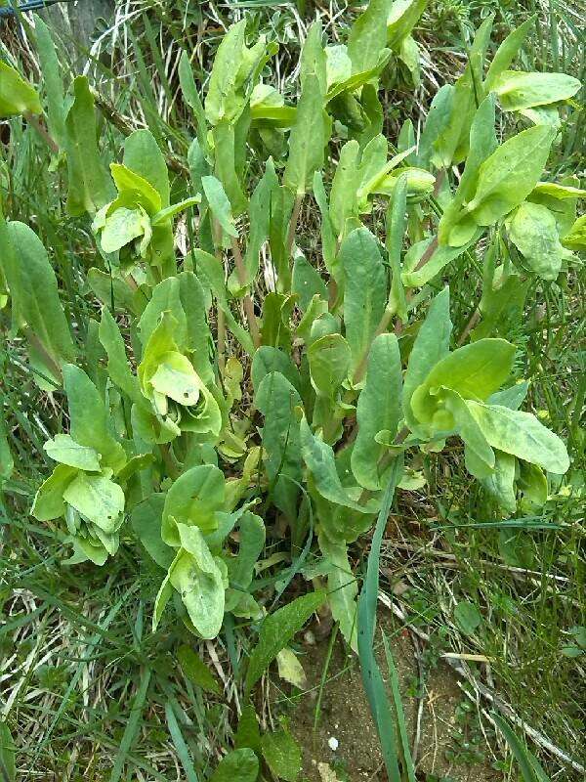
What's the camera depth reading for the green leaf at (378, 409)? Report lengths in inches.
22.5 inches

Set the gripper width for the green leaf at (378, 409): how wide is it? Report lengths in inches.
0.8 inches

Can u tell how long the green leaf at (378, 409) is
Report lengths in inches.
2.8 inches

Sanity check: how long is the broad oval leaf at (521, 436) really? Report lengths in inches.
1.9 inches

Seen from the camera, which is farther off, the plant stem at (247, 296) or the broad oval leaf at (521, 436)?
the plant stem

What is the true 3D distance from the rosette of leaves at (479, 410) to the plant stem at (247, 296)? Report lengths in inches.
8.7 inches

